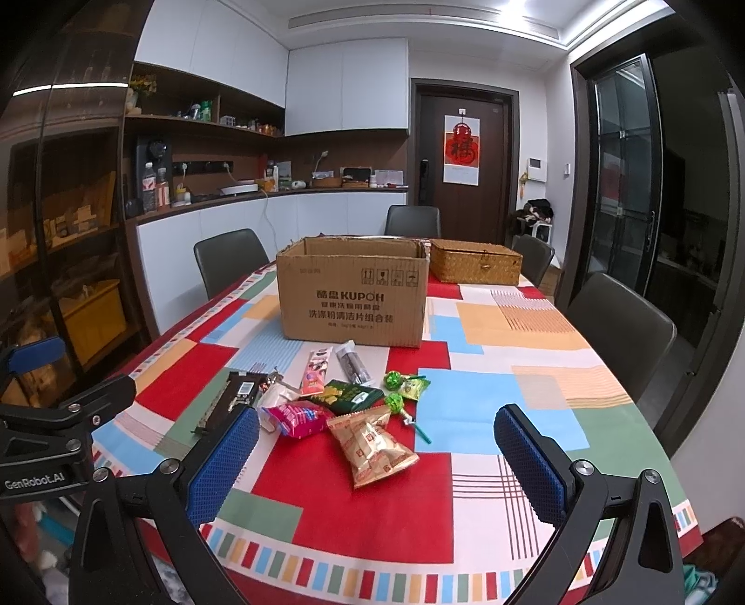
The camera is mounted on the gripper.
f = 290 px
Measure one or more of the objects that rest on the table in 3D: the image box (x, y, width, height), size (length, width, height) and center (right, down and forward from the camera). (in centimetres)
- gold snack bag: [327, 406, 92, 83]; [7.5, 6.1, 4.0]; [-0.3, 13.9, 26.0] cm
- pink snack package: [264, 402, 71, 37]; [5.8, 4.7, 3.5]; [-8.1, 12.7, 29.2] cm

